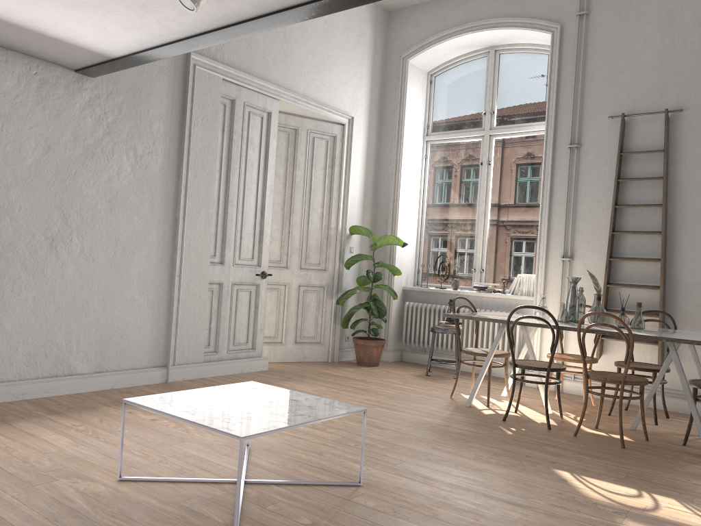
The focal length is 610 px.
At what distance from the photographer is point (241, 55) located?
5.88m

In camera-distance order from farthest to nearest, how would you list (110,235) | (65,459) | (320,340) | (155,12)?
1. (320,340)
2. (110,235)
3. (155,12)
4. (65,459)

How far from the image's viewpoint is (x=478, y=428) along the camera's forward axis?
444 centimetres

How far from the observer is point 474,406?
520 cm

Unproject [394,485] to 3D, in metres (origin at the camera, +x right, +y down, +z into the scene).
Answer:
(0.23, 1.12, 3.13)

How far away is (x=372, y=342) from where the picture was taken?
6943mm

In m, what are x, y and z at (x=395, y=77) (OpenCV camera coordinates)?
(0.56, -2.41, 7.64)

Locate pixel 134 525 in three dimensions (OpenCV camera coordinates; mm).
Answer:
(-873, 1040, 2454)

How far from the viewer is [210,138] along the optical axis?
5.63 metres

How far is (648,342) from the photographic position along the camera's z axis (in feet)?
18.5

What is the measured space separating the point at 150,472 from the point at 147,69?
11.2 feet

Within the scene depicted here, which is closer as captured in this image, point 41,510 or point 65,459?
point 41,510

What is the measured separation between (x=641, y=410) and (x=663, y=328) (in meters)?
1.03

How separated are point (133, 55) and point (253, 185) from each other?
2.17 meters

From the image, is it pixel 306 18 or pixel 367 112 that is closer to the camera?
pixel 306 18

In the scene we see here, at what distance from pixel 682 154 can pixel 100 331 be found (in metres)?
5.37

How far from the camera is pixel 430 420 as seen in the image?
181 inches

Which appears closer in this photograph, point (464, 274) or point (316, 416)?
point (316, 416)

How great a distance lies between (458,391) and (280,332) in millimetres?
2156

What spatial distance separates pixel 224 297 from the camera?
589 centimetres

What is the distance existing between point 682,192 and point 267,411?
4.63 meters

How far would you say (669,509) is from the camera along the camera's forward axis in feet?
9.99

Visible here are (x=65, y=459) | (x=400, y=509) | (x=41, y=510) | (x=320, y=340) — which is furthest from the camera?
(x=320, y=340)
